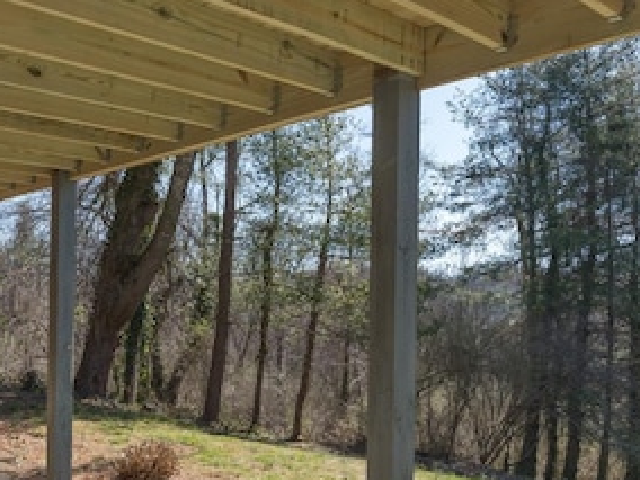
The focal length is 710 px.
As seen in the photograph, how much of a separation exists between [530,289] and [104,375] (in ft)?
28.4

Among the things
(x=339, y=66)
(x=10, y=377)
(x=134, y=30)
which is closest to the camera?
(x=134, y=30)

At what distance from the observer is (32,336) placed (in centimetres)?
1579

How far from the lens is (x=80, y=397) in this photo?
10991 millimetres

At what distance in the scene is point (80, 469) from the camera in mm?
6613

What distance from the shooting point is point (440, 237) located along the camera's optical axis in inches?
609

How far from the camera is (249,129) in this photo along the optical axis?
12.5ft

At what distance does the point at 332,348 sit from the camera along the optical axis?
15798 mm

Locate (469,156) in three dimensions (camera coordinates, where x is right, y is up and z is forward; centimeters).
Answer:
(309, 169, 1575)

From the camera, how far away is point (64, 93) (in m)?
3.22

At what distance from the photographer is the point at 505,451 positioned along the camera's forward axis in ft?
49.4

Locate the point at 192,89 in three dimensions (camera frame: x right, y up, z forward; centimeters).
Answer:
(-59, 68, 326)

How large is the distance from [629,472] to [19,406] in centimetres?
1141

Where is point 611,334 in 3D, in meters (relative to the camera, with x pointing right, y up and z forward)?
(5.62, -1.92, 14.42)

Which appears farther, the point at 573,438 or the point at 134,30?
the point at 573,438

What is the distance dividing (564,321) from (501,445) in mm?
2850

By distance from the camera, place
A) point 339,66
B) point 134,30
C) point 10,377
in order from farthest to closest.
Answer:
point 10,377 → point 339,66 → point 134,30

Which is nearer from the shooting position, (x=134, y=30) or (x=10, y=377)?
(x=134, y=30)

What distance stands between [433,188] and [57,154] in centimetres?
1205

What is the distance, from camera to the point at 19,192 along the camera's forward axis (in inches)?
229

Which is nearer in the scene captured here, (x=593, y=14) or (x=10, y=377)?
(x=593, y=14)

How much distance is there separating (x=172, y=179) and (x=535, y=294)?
25.5 feet

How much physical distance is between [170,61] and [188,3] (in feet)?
1.62
